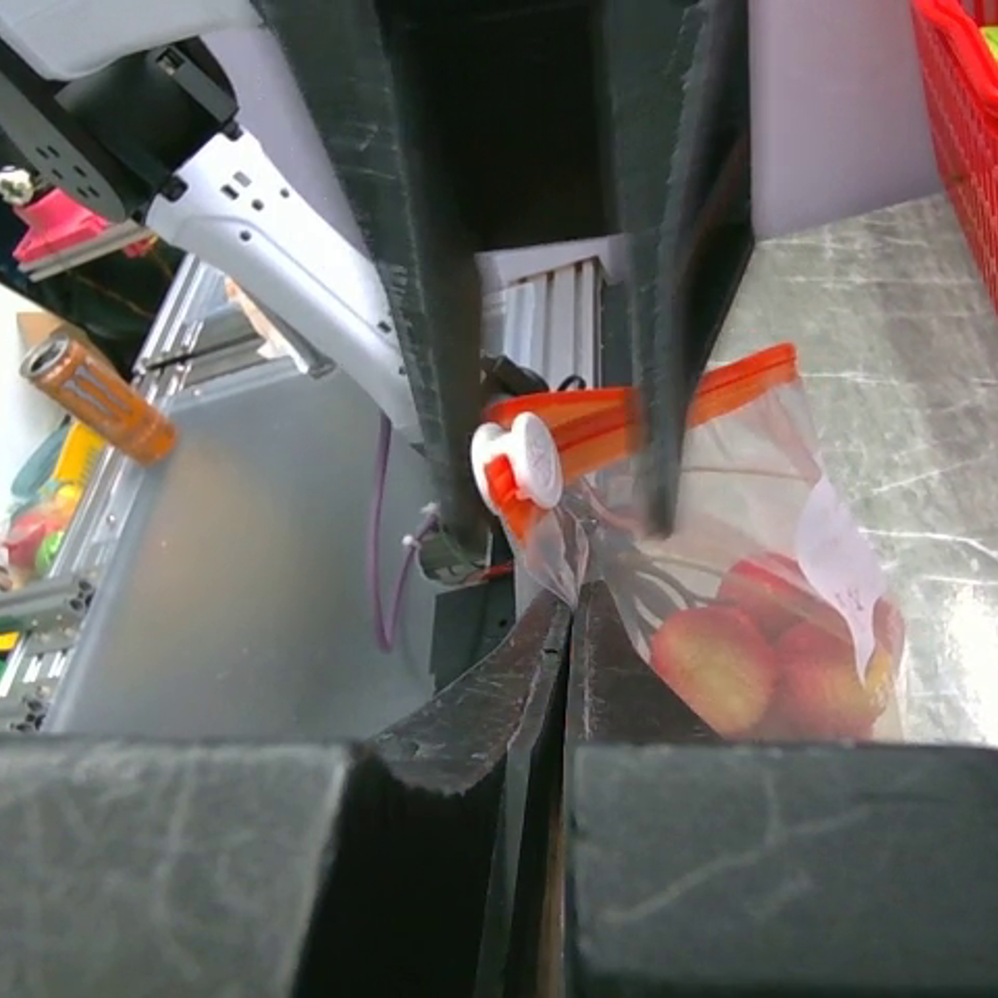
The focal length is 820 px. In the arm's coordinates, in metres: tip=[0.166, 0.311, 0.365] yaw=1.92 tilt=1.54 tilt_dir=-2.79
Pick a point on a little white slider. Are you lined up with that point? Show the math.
Little white slider: at (516, 464)
Spot straight below the gripper: (828, 937)
Gap right in the image ≈ 0.000 m
Gap up in the image ≈ 0.009 m
Image right, in the arm's axes = (cos(yaw), sin(yaw)) = (cos(1.92), sin(1.92)) = (-0.342, 0.940)
Image up, in the arm's axes = (-sin(yaw), cos(yaw)) = (-0.940, -0.342)
Move = gap right · image right + gap up · image up = 0.000 · (-0.342, 0.940) + 0.009 · (-0.940, -0.342) = (-0.008, -0.003) m
Target = tip + move = (0.166, 0.311) + (-0.008, -0.003) = (0.158, 0.308) m
Distance to move = √((-0.008)² + (-0.003)²) = 0.009 m
Lined up (within 0.02 m)? 0.009 < 0.02, so yes
